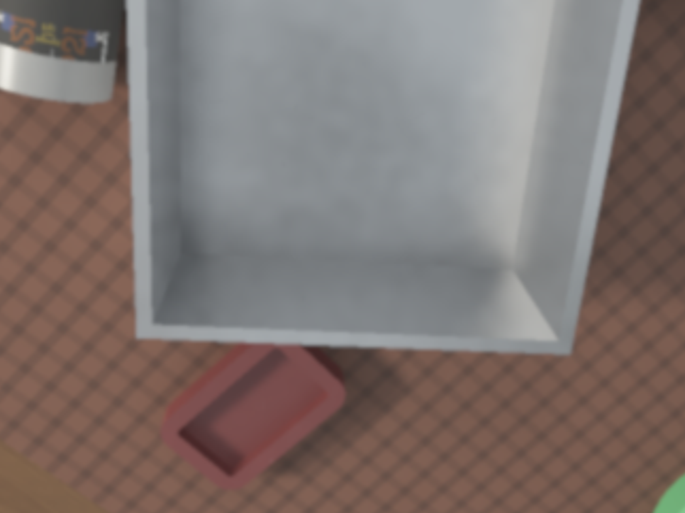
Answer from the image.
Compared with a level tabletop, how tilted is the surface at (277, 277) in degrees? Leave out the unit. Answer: 90
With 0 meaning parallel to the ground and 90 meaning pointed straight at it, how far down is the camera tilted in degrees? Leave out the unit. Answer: 69
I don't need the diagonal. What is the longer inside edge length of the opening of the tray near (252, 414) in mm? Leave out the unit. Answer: 66
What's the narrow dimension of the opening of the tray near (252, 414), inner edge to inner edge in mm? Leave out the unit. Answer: 36
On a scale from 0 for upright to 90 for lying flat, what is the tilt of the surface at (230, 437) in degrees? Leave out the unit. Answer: 90
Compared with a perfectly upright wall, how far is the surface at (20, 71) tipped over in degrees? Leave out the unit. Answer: 80
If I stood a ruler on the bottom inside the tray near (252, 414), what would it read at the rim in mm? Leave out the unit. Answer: 8
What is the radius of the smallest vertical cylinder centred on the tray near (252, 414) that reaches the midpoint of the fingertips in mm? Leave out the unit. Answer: 121
